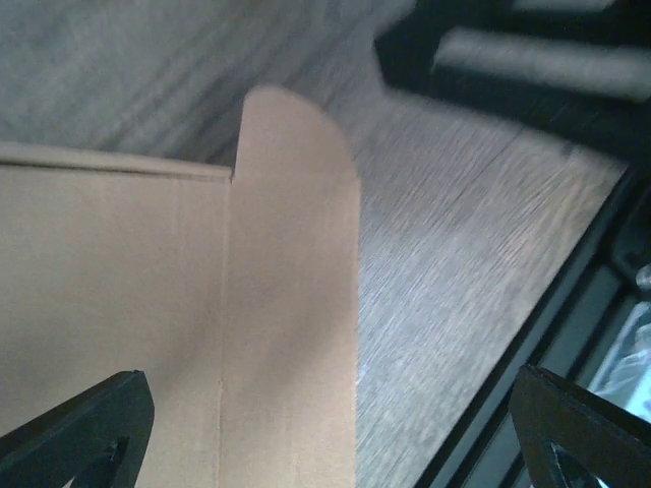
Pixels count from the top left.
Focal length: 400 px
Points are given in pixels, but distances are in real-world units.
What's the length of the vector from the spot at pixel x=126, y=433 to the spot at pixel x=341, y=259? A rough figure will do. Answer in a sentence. The distance is about 9 cm.
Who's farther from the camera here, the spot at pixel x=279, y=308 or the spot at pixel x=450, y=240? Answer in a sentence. It's the spot at pixel x=450, y=240.
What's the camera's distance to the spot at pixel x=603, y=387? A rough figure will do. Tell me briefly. Approximately 26 cm.
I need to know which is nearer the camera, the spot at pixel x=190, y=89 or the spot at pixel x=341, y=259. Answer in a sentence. It looks like the spot at pixel x=341, y=259 is nearer.
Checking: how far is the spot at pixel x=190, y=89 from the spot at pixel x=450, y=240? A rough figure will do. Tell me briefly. Approximately 16 cm.
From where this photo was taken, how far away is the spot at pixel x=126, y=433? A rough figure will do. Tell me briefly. Maybe 8 cm.
